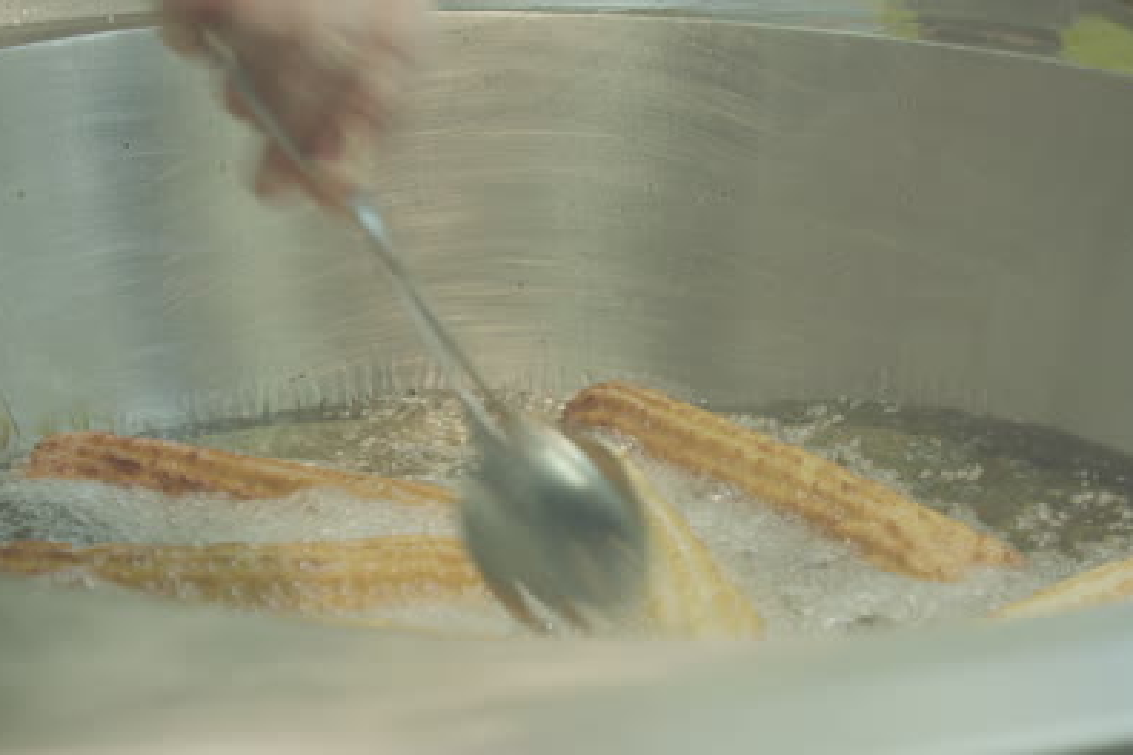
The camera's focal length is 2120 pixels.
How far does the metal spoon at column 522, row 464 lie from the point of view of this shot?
~69.4 centimeters
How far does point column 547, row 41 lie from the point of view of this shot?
~95.0 centimeters
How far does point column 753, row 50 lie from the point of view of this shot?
~93.8 centimeters
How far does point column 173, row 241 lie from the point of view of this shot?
~93.0 centimeters
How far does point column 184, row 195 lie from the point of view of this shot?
~92.5 centimeters
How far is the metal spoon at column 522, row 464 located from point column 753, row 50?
~31.3 centimeters
